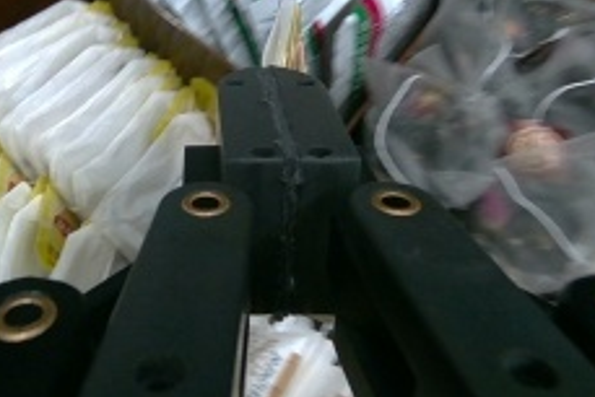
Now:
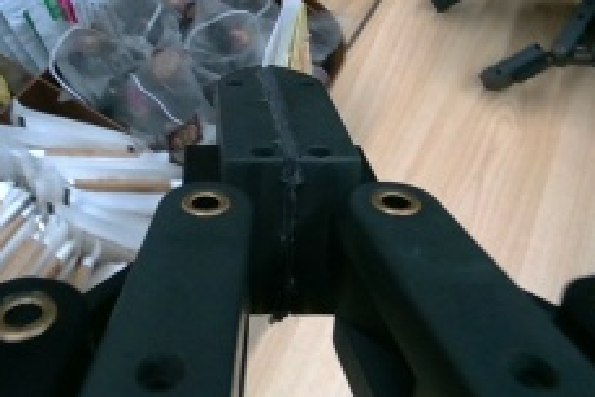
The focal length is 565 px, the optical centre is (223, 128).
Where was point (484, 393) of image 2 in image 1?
on the gripper
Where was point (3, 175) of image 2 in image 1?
hidden
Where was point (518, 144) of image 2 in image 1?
out of view
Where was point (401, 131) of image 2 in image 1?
out of view
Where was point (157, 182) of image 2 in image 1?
hidden
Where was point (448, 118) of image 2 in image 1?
out of view
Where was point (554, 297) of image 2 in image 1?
out of view
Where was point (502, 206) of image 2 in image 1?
out of view
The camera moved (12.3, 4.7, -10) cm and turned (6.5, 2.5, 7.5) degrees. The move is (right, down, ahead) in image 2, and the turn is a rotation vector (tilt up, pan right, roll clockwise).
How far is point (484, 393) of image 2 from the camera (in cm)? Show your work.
Same point in image 1: it moves with the camera, so can't triangulate
Depth ≈ 4.8 cm
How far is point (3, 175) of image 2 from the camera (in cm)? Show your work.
Same point in image 1: hidden, so can't triangulate
Depth ≈ 28.1 cm
